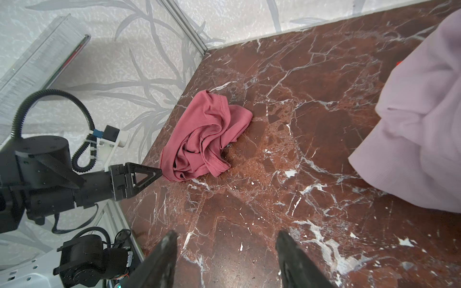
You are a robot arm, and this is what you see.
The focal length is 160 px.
> Could you tell me how far to the left or right the cloth near 213,122 is from the fingers?
Options: 22 mm to the right | 22 mm to the left
22 mm to the left
> What's the approach-axis offset to the cloth near 213,122 from the fingertips?
Options: 330 mm | 798 mm | 513 mm
330 mm
